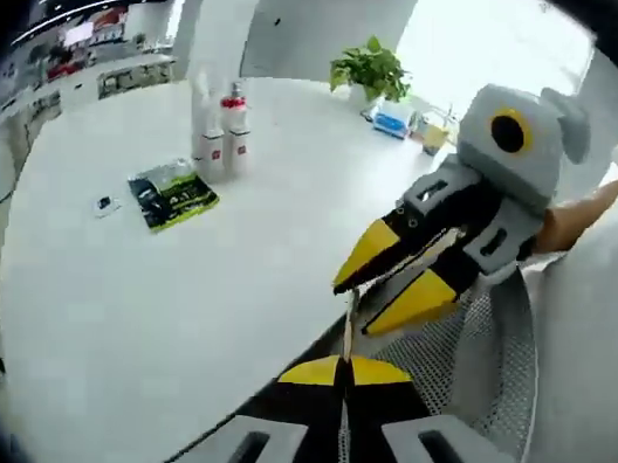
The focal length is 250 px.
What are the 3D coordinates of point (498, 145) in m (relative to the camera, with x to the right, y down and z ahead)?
(0.104, -0.051, 0.103)

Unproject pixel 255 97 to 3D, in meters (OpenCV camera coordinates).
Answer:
(-0.211, -0.498, 0.815)

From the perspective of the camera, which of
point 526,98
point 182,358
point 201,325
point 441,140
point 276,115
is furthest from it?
point 441,140

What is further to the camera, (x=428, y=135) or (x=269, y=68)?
(x=269, y=68)

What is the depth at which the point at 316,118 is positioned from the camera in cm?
77.5

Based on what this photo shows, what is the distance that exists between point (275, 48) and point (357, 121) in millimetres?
2534

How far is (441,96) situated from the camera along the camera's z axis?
6.061 ft

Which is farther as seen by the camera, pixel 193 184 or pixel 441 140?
pixel 441 140

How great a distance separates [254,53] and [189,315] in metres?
3.530

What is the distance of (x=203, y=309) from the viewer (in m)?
0.223

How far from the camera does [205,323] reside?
0.213m

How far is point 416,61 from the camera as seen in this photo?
182.9 centimetres

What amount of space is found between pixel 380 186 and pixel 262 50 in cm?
317.0

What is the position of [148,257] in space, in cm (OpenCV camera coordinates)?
(-18.9, 2.8, 24.3)

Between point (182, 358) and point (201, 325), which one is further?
point (201, 325)

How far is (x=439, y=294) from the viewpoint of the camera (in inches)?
4.11

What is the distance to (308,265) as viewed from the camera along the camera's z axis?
303mm

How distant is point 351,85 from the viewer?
99.8 centimetres

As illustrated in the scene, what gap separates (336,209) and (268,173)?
5.50 inches

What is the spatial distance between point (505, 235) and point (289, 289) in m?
0.219

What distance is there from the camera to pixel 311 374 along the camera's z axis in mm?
86

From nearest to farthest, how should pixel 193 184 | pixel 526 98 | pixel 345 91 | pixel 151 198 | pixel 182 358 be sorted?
pixel 526 98 < pixel 182 358 < pixel 151 198 < pixel 193 184 < pixel 345 91

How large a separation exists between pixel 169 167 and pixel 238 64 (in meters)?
2.643
